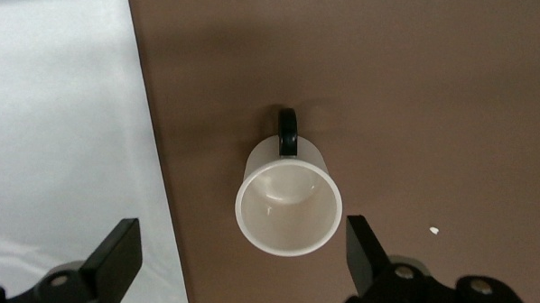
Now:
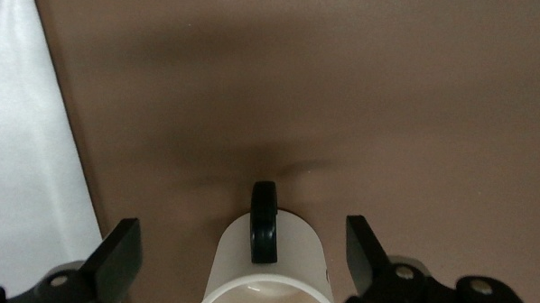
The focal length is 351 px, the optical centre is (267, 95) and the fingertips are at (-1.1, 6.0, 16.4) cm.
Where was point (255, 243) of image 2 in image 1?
[282, 143]
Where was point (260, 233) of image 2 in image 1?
[286, 138]
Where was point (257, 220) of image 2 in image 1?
[284, 129]
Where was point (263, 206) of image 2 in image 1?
[288, 120]
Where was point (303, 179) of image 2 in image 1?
[314, 113]
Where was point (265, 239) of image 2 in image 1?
[290, 141]
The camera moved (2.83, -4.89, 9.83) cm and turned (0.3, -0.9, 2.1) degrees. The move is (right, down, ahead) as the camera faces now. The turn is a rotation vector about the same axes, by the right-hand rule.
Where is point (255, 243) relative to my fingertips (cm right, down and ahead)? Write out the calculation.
Same point in image 1: (282, 143)
Lens distortion: small
With the camera's turn undone = (282, 143) rotated by (-0.3, 0.9, -2.1) degrees = (289, 144)
Parallax in y = 144 − 243 = -99 px
Pixels from centre = 144 − 95 = 49 px
Depth = (focal length × move down − pixels from centre × move ahead) ÷ parallax = (351 × (-4.89) − 49 × 9.83) ÷ (-99) = (-1716.39 − 481.67) ÷ (-99) = -2198.06 ÷ (-99) = 22.2 cm
Right of the camera = (x − centre x) × depth ÷ focal length = (255 − 267) × 22.2 ÷ 351 = -0.8 cm
Down from the camera = (y − centre y) × depth ÷ focal length = (243 − 95) × 22.2 ÷ 351 = 9.4 cm
Offset = (right, down, depth) − fingertips = (-0.8, 9.4, 22.2) − (-1.1, 6.0, 16.4) = (0.3, 3.4, 5.8) cm
Between the fingers? no
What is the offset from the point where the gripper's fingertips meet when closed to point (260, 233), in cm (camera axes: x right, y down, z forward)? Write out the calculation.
Same point in image 1: (286, 138)
Lens distortion: small
With the camera's turn undone = (286, 138) rotated by (-0.3, 0.9, -2.1) degrees = (293, 139)
Parallax in y = 139 − 233 = -94 px
Pixels from centre = 139 − 95 = 44 px
Depth = (focal length × move down − pixels from centre × move ahead) ÷ parallax = (351 × (-4.89) − 44 × 9.83) ÷ (-94) = (-1716.39 − 432.52) ÷ (-94) = -2148.91 ÷ (-94) = 22.9 cm
Right of the camera = (x − centre x) × depth ÷ focal length = (260 − 267) × 22.9 ÷ 351 = -0.5 cm
Down from the camera = (y − centre y) × depth ÷ focal length = (233 − 95) × 22.9 ÷ 351 = 9.0 cm
Offset = (right, down, depth) − fingertips = (-0.5, 9.0, 22.9) − (-1.1, 6.0, 16.4) = (0.6, 3.0, 6.5) cm
Between the fingers? no
